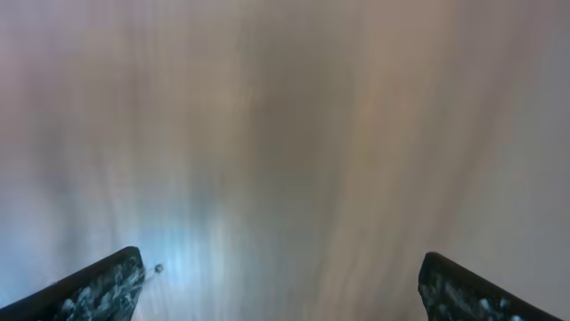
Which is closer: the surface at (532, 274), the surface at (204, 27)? the surface at (204, 27)
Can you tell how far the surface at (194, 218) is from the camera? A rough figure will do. 24 centimeters
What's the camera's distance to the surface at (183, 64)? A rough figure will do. 18 centimeters
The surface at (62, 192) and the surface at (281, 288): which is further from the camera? the surface at (281, 288)
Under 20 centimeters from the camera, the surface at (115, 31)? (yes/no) yes
